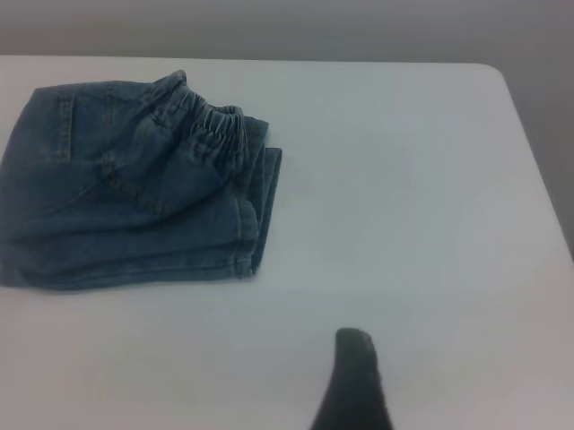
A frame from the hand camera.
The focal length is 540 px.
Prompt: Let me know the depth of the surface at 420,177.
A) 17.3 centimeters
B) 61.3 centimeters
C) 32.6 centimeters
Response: B) 61.3 centimeters

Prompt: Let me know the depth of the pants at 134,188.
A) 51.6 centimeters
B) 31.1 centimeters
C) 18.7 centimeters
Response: A) 51.6 centimeters

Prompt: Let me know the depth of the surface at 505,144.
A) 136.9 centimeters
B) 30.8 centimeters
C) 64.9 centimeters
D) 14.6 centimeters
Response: C) 64.9 centimeters

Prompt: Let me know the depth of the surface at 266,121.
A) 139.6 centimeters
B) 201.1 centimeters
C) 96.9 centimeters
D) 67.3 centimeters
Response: D) 67.3 centimeters

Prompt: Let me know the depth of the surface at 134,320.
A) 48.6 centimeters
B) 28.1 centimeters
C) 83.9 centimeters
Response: A) 48.6 centimeters

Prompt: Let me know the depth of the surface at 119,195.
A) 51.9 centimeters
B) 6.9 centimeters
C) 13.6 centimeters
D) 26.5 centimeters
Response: A) 51.9 centimeters

